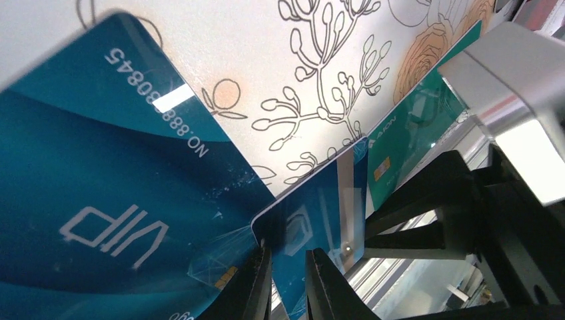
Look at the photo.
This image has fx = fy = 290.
Give the up/down error between the gripper's forward axis and the blue VIP card @ 128,210, measured in the wrist camera view. No need to be exact.
Roughly 4 cm up.
In this wrist-cam shot, is the blue VIP card @ 128,210 right of the fingers? Answer yes or no.
No
